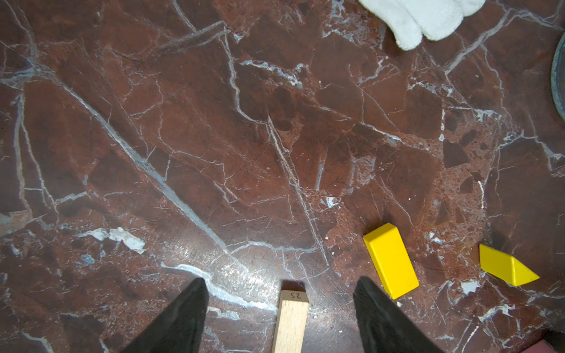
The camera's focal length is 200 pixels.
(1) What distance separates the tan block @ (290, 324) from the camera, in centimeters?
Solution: 17.8 cm
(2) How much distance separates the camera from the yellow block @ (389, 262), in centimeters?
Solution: 18.0 cm
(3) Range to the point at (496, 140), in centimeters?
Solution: 19.4 cm
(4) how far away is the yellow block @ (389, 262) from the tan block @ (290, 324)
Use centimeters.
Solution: 10.4 cm
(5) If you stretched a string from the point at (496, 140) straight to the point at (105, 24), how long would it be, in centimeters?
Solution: 36.3 cm
